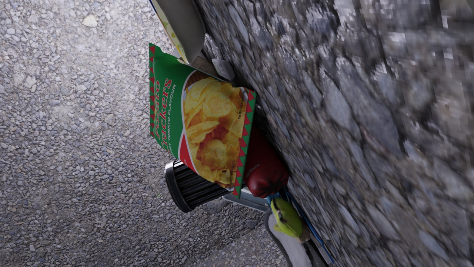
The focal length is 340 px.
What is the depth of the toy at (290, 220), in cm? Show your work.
Edges: (273, 198), (303, 243)
Physical span: about 11.1 cm
Apparent span = sqrt((303 - 273)^2 + (243 - 198)^2) = 54 px
Distance = focal length * physical span / apparent span = 340 * 11.1 / 54 = 69.9 cm
